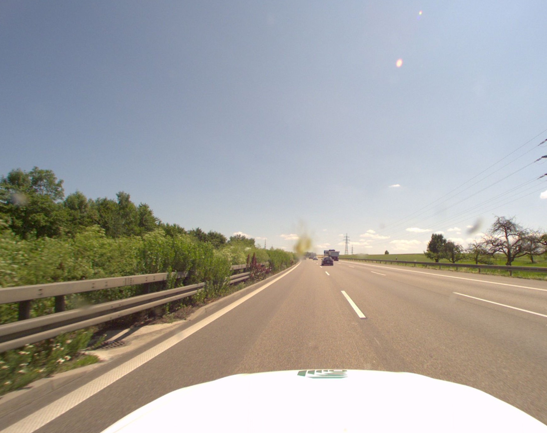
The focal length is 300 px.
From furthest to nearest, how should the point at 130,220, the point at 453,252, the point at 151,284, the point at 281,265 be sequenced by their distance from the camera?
1. the point at 453,252
2. the point at 130,220
3. the point at 281,265
4. the point at 151,284

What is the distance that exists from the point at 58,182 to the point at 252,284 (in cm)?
3410

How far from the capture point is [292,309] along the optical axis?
851 centimetres

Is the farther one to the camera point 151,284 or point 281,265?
point 281,265

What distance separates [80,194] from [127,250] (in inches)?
1663

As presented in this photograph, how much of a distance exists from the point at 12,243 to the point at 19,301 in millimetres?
1731

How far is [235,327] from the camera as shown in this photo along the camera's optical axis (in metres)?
6.56

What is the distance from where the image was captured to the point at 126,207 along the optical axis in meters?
53.9

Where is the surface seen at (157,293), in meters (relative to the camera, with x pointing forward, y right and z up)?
(7.37, -2.61, -1.78)

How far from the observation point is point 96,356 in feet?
15.8

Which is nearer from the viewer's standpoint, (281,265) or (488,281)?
(488,281)

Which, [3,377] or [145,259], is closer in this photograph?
[3,377]

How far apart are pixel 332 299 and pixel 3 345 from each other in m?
8.45

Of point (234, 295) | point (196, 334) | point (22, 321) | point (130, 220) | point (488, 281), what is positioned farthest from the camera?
point (130, 220)

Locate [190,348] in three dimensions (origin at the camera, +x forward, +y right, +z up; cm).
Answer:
(520, -137, -221)

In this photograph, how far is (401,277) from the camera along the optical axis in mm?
19243

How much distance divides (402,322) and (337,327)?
60.0 inches

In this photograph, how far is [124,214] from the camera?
178ft

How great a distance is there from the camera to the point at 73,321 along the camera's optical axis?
5.07 meters

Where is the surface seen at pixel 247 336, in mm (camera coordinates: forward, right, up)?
(5807, -472, -2297)

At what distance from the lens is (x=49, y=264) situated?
5.95 meters

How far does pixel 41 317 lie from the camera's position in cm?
451

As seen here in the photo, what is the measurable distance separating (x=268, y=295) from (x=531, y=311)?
340 inches
